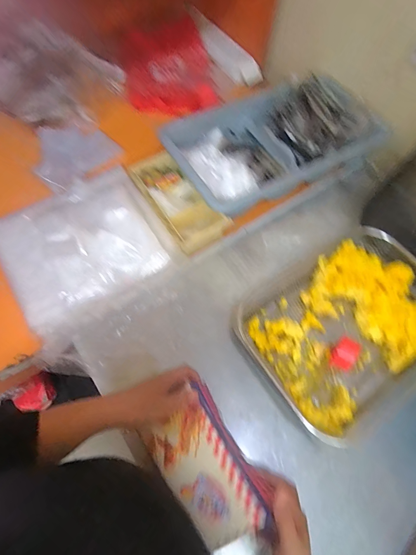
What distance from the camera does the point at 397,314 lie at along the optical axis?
0.564 metres

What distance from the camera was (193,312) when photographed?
1.919 feet

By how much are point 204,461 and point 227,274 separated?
1.106 ft

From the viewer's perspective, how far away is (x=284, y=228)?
680 millimetres

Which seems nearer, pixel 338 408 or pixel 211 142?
pixel 338 408

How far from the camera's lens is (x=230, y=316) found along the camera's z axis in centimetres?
58.4

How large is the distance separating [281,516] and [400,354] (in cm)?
34.1

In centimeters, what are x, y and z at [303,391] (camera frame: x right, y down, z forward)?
(15.7, 18.8, 51.3)

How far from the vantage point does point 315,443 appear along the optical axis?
0.497 m

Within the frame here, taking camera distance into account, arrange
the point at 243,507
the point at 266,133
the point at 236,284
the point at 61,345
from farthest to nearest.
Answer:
the point at 266,133, the point at 236,284, the point at 61,345, the point at 243,507

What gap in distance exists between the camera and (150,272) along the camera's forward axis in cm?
60.0

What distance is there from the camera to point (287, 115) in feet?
2.445

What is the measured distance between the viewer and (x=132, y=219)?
636 millimetres

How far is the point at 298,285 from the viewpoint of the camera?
0.610 metres

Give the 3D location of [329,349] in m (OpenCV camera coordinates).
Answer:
(0.219, 0.130, 0.559)

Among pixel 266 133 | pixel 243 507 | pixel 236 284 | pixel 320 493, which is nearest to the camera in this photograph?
pixel 243 507

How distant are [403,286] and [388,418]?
0.236 metres

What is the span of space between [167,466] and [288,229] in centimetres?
49.8

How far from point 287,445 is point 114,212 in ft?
1.759

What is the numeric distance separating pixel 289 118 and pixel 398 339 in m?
0.545

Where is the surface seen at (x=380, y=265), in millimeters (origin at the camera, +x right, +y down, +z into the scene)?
(338, -24, 610)

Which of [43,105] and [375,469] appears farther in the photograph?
[43,105]

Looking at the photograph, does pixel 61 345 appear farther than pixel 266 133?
No
